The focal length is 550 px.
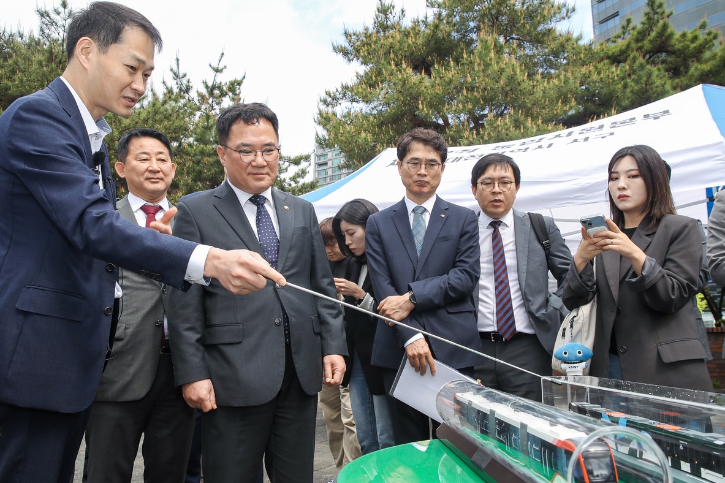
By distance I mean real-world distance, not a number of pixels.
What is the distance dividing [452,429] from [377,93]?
13.3 metres

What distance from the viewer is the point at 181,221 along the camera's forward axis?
87.9 inches

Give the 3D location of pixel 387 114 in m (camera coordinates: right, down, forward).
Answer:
(0.62, -3.22, 14.16)

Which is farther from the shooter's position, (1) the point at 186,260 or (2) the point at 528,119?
(2) the point at 528,119

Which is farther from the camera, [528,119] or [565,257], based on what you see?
[528,119]

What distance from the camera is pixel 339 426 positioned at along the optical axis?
4.07m

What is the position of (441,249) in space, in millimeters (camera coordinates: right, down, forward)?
(396, 39, 2773)

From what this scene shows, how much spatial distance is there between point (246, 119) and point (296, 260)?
2.08 ft

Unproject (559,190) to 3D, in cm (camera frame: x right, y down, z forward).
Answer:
(149, -39, 421)

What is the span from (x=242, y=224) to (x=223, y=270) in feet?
2.42

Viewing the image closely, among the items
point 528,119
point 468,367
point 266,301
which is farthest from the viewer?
point 528,119

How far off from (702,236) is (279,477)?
2090 mm

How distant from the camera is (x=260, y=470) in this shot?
236 cm

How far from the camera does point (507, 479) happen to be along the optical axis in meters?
1.24

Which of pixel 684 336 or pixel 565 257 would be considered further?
pixel 565 257

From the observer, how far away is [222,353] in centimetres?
209

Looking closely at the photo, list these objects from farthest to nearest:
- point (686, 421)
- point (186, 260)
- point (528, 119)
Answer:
point (528, 119), point (186, 260), point (686, 421)

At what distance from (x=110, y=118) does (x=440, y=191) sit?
955 centimetres

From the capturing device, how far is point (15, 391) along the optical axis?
1406 millimetres

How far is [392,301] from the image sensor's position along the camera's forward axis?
8.51 feet

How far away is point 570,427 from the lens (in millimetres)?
1123

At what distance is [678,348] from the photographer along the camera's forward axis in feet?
7.06

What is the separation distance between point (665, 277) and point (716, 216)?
742 millimetres
